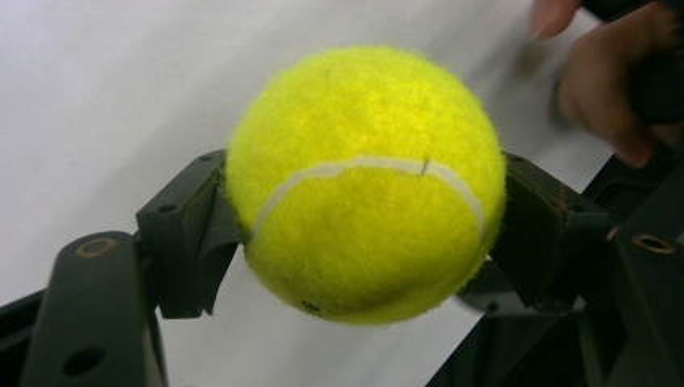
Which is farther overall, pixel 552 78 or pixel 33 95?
pixel 552 78

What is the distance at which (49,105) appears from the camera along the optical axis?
5.41 inches

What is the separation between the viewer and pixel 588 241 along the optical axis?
0.238 ft

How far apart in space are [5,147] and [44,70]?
0.03m

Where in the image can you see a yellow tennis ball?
[363,184]

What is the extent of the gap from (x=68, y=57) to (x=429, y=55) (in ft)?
0.51

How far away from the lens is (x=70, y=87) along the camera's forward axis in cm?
13.8

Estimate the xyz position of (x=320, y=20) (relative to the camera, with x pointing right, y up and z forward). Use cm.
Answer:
(-1.0, 7.8, 15.6)

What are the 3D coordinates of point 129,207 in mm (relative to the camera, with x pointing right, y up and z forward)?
(-91, -6, 148)

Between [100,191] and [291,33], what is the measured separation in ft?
0.34

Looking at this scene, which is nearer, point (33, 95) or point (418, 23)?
point (33, 95)

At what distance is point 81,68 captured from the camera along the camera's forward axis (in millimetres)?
138

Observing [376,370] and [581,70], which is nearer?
[581,70]

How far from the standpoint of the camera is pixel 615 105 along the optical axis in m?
0.15

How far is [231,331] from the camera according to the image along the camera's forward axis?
16.5 cm

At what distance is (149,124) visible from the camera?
0.15 meters

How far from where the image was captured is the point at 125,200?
0.485 feet

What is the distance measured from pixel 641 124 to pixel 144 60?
21.6 centimetres
